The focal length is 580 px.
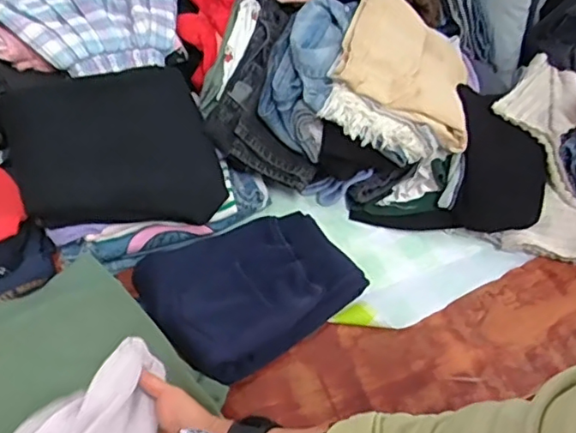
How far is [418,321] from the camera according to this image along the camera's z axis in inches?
33.05

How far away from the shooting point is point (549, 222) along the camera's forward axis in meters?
0.881

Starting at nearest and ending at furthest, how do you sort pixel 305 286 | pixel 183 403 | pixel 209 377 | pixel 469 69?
1. pixel 183 403
2. pixel 209 377
3. pixel 305 286
4. pixel 469 69

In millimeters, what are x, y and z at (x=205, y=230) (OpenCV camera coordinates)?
(-125, 21, 892)

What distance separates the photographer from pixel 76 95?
802 mm

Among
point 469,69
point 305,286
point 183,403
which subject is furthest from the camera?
point 469,69

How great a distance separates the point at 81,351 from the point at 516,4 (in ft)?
2.817

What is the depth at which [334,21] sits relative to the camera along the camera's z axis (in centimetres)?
92.1

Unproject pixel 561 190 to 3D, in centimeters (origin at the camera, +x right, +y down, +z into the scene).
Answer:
(42.3, -4.0, 90.2)

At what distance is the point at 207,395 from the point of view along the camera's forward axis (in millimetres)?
688

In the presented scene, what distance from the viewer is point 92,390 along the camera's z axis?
517mm

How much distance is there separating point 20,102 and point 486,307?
70.7 cm

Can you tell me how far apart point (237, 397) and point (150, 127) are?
15.18 inches

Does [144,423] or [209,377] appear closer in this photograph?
[144,423]

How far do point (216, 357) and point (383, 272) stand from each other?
28.6 cm

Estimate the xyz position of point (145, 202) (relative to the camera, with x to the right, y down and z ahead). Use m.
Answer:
(-0.195, -0.018, 0.808)

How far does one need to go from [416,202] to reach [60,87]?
0.537 metres

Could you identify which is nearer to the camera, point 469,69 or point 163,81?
point 163,81

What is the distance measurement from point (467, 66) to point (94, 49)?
0.603 m

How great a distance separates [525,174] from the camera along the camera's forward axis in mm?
902

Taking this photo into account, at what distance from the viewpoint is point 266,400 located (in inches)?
30.61

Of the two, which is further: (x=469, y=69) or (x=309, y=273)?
(x=469, y=69)

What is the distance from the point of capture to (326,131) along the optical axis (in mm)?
853
